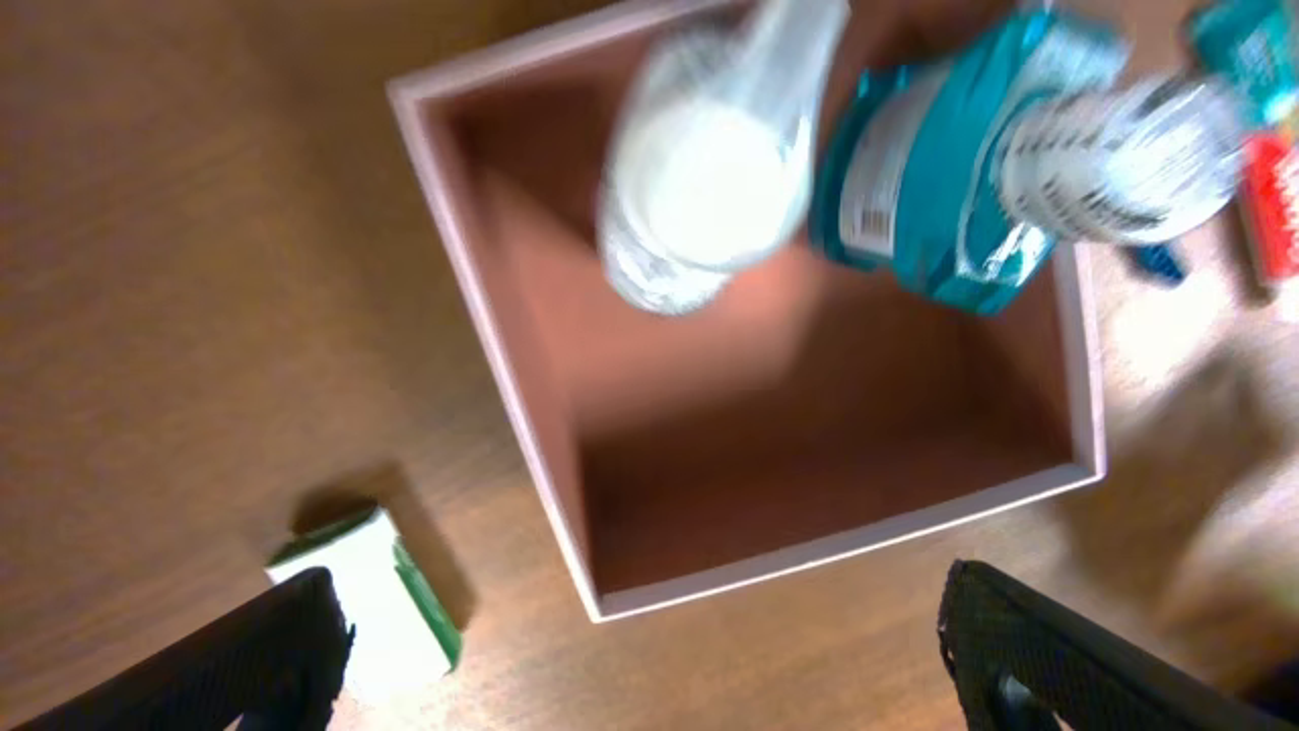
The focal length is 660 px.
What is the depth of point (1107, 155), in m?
0.127
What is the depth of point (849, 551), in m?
0.238
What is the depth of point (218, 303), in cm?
29.6
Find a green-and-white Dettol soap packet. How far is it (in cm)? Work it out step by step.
Position in the image: (408, 636)
Edge pixels: (319, 529), (414, 688)
Size in the image = √((414 − 319)² + (688 − 529)²) = 185 px
True size ≈ 9.1 cm
Depth = focal length × true size / size in the image = 660 × 9.1 / 185 = 32.5 cm
